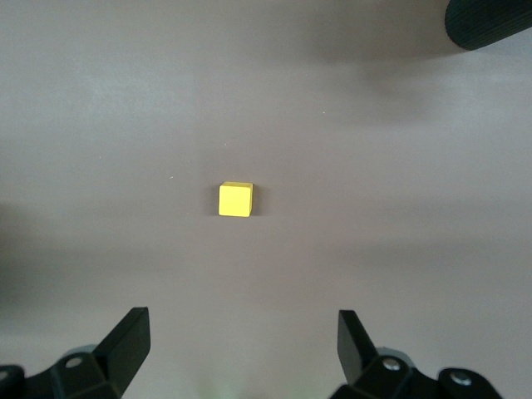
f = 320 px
[request] on the wrist cam picture how far up or down is the yellow block from where the fingers aim
Measure in millimeters.
[reply] up 28 millimeters
[request] If you want to line up with the yellow block, is it a left or a right move?
[reply] left
[request] How far ahead of your fingertips is the yellow block, counting only the way the gripper faces, in millimeters?
[reply] 358 millimeters
